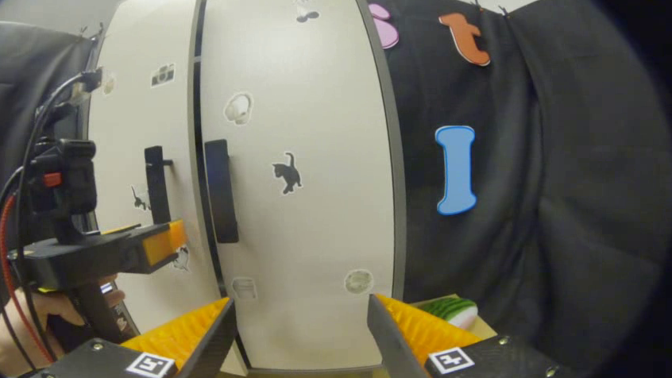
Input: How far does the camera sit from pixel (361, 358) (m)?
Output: 0.390
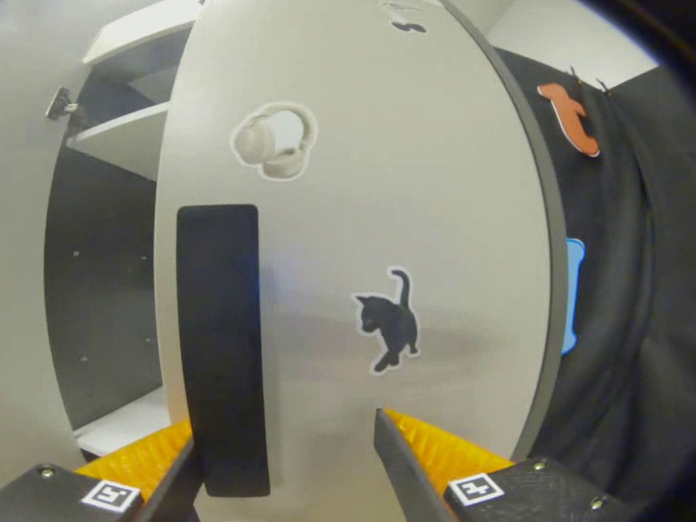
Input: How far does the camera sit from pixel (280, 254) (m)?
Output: 0.146
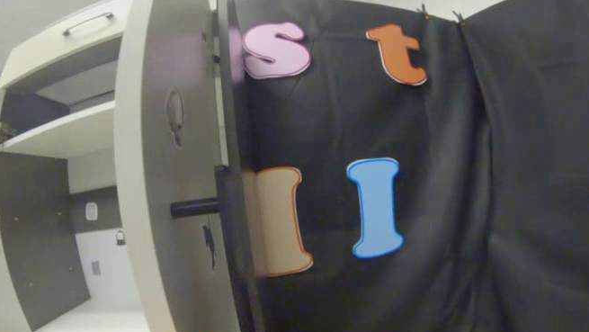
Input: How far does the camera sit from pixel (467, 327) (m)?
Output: 0.725
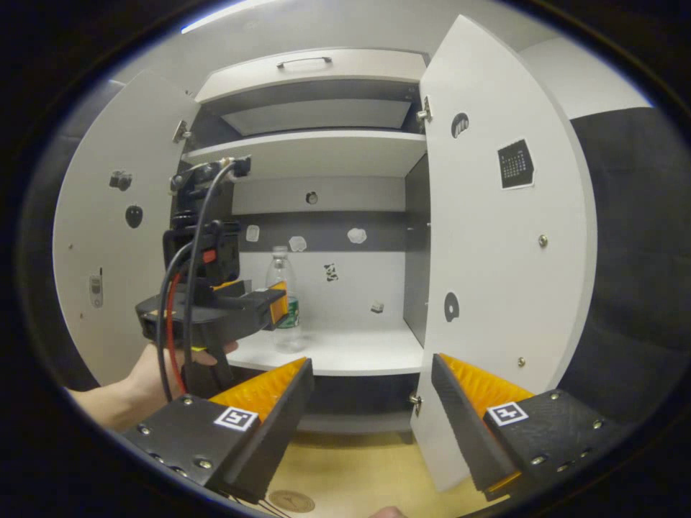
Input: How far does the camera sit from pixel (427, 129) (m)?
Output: 0.338
